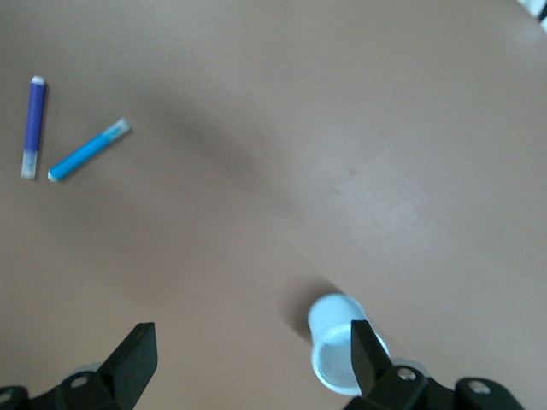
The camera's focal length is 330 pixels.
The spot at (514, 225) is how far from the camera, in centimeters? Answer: 45.0
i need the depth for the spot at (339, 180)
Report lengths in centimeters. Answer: 44.7
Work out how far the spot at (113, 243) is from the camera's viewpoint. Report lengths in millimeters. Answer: 472
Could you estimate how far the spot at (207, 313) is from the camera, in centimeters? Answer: 48.6
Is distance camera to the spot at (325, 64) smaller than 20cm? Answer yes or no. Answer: no
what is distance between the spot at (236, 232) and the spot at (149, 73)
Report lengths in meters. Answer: 0.239
